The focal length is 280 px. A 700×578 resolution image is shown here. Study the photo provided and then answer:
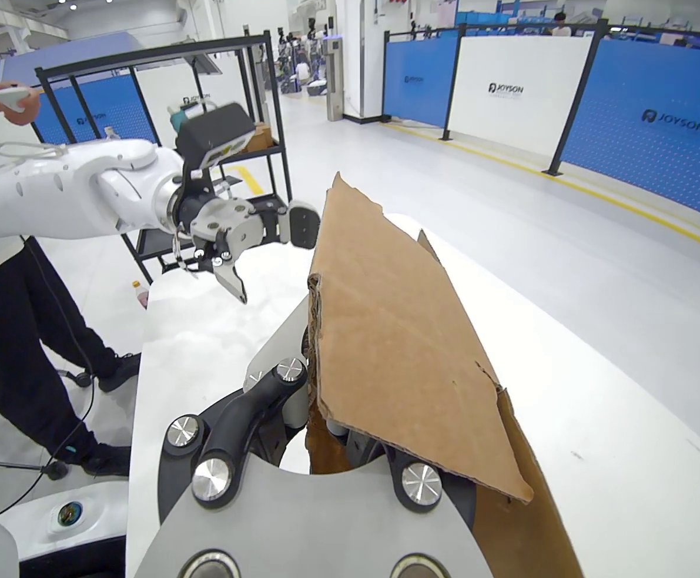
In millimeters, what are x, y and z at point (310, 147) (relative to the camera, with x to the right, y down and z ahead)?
(-511, -1603, 3159)

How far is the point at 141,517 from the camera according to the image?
24.2 cm

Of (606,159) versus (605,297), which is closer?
(605,297)

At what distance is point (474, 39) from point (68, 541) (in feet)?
12.415

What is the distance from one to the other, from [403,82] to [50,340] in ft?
12.925

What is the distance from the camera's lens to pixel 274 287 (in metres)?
0.493

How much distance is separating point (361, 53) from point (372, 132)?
0.915 metres

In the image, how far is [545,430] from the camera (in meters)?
0.311

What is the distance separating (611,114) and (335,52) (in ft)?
10.741

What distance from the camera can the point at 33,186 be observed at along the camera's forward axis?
269 mm

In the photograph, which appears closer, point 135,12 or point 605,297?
point 605,297

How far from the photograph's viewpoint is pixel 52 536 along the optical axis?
0.438 m

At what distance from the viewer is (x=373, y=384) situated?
0.066 metres

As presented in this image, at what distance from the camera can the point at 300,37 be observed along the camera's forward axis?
4.012 metres

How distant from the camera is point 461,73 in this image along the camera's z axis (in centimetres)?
268.9

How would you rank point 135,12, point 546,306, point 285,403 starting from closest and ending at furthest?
point 285,403 < point 546,306 < point 135,12

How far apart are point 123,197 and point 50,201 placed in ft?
0.292

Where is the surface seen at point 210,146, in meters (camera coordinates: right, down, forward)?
(-0.125, -0.124, 0.233)

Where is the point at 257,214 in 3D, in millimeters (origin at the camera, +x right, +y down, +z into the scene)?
(-107, -80, 302)

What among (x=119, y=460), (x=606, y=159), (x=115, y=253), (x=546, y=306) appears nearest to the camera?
(x=119, y=460)

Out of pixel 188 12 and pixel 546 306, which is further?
pixel 188 12

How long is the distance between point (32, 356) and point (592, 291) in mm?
2156

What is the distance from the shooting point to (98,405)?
967 millimetres
